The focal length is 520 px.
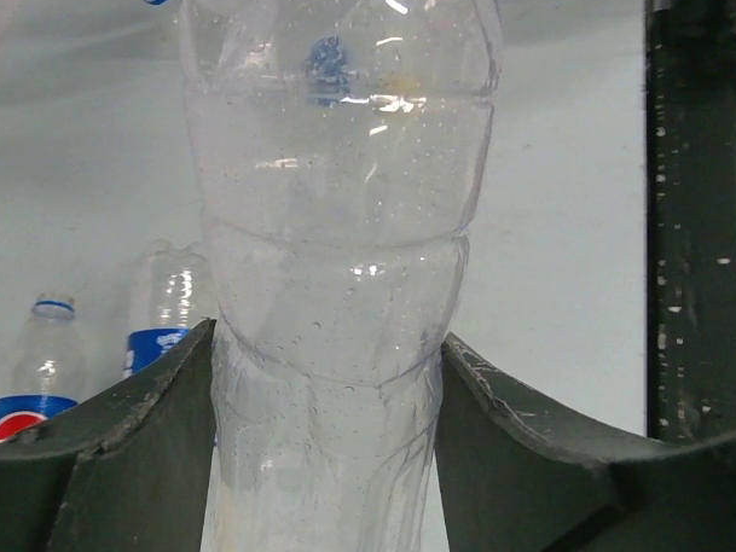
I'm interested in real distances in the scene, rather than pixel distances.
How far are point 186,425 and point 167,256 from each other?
0.912 ft

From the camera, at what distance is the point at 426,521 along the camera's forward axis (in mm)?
299

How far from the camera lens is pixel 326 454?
0.10 m

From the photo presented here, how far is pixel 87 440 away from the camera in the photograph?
7.2 centimetres

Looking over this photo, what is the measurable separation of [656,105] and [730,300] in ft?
0.44

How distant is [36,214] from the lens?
486 mm

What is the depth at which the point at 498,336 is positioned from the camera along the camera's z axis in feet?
1.06

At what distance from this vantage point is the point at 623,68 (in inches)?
14.29

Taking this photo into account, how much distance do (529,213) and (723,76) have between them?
0.14 m

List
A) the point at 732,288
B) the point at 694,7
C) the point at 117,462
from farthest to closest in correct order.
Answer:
the point at 694,7 > the point at 732,288 > the point at 117,462

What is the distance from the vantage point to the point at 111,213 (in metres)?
0.46

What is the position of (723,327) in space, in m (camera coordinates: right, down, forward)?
(0.191, 0.028, 0.290)

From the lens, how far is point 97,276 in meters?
0.43

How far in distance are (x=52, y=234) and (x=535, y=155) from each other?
428 millimetres

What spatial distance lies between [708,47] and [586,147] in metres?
0.10

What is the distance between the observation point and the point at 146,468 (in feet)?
0.28

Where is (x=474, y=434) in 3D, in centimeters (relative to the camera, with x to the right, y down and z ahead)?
(2.0, 3.0, 10.0)

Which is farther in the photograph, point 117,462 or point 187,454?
point 187,454

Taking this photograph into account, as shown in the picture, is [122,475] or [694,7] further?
[694,7]

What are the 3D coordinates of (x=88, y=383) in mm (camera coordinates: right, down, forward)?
(-221, 85, 397)

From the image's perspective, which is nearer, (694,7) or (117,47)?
(694,7)

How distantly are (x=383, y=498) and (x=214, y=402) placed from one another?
0.05 m

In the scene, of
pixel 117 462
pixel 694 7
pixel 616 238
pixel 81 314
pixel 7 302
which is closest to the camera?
pixel 117 462
